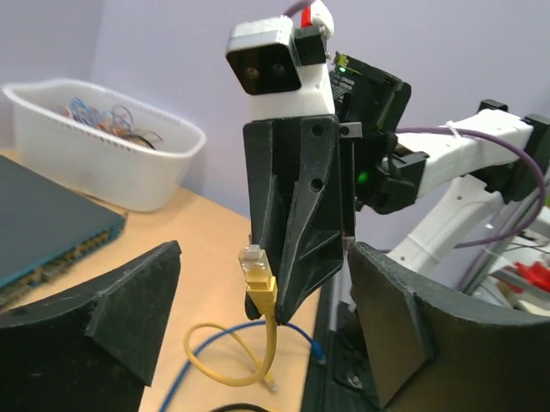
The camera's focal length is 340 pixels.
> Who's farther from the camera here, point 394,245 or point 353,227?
point 394,245
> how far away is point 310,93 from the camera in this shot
roughly 0.220 metres
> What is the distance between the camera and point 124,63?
roughly 0.796 metres
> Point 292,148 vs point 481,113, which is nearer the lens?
point 292,148
